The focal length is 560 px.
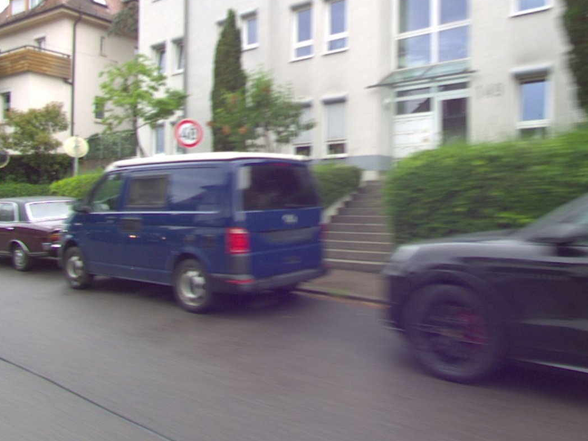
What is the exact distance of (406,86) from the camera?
14.2m

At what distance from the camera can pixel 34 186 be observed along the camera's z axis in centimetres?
2199

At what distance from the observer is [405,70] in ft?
46.9

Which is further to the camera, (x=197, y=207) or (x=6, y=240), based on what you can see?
(x=6, y=240)

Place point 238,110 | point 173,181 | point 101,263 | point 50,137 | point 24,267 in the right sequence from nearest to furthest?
1. point 173,181
2. point 101,263
3. point 24,267
4. point 238,110
5. point 50,137

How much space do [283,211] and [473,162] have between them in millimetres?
3115

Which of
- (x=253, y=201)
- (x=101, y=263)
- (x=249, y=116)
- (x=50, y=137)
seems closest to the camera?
(x=253, y=201)

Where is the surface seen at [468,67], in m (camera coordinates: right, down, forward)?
(4.01, -3.41, 12.39)

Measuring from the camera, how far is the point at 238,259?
21.8 ft

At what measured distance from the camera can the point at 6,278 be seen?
10.6 metres

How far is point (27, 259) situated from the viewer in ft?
36.6

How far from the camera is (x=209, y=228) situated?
694cm

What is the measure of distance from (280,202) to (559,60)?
24.5ft

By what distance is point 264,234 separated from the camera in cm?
691

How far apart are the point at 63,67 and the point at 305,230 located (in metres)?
23.5

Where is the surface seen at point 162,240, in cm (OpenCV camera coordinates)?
(-174, 25, 752)

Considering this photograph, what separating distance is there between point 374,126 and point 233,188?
26.7 feet

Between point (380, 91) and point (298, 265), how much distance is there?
8.01 metres

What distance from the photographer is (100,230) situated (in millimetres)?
8473

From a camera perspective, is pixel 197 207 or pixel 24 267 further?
pixel 24 267

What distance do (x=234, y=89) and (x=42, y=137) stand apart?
1075 cm

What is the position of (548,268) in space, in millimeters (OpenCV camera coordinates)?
(1809, 328, 3878)
